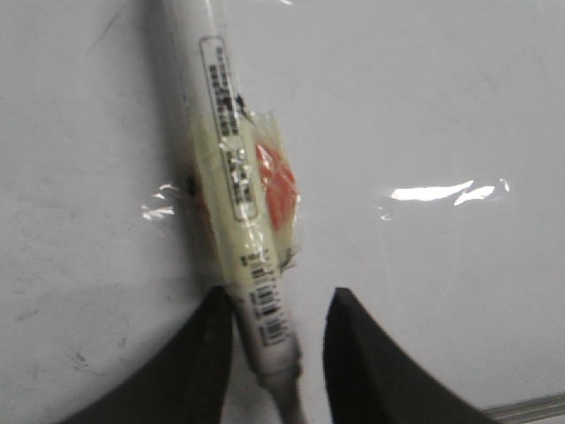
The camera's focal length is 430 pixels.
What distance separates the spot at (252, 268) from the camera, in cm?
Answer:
10.3 centimeters.
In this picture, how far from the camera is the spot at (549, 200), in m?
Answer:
0.171 meters.
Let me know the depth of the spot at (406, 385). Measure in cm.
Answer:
7.5 centimeters.
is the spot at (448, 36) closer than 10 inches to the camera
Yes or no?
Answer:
Yes.
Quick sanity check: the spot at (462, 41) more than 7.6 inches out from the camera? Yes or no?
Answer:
No.
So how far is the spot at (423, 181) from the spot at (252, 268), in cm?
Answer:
7.7 centimeters.
